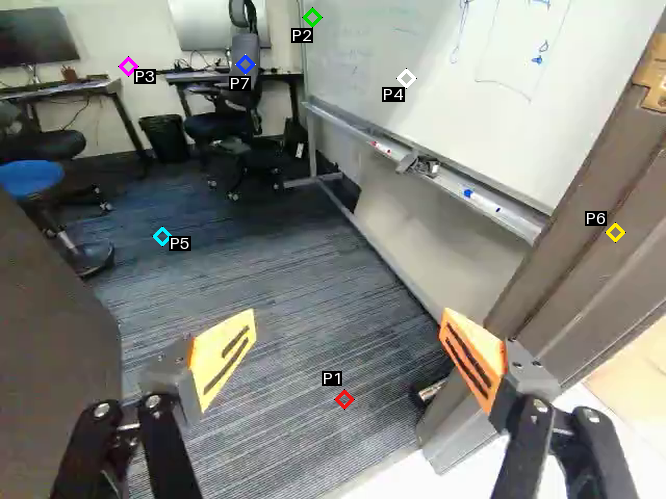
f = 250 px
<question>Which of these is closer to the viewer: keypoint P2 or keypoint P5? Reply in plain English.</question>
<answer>Keypoint P2.</answer>
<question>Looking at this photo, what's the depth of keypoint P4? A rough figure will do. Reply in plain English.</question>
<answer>I'd say 0.9 meters.</answer>
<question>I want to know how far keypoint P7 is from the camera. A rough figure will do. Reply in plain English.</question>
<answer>About 1.8 meters from the camera.</answer>
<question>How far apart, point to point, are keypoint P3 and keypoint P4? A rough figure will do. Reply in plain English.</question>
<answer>Just about 2.8 meters.</answer>
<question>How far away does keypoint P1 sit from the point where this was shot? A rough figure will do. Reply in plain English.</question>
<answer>The camera is 0.9 meters from keypoint P1.</answer>
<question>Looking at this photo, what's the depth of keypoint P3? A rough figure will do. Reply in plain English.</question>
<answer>About 2.2 meters.</answer>
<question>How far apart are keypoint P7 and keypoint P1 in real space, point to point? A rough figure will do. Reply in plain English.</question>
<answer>approx 2.2 meters</answer>
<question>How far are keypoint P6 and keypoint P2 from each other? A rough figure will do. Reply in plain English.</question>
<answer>approx 1.8 meters</answer>
